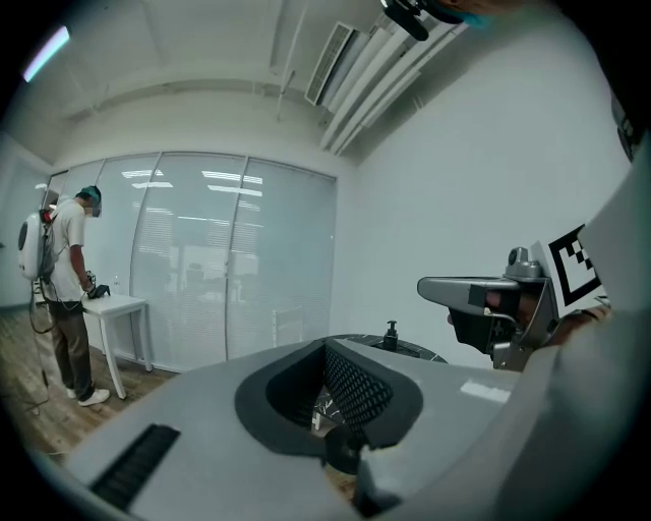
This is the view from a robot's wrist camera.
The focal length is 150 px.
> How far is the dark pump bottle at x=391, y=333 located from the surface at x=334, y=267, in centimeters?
approx 111.1 cm
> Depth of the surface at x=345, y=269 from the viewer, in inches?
Somewhere near 69.8 in.
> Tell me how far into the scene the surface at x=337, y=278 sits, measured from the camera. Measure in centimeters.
I'd say 172.8 cm.
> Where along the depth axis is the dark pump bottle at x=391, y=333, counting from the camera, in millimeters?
Around 683 mm.
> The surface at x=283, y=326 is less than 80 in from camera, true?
yes
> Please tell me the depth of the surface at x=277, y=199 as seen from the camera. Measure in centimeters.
157.3 cm, roughly.
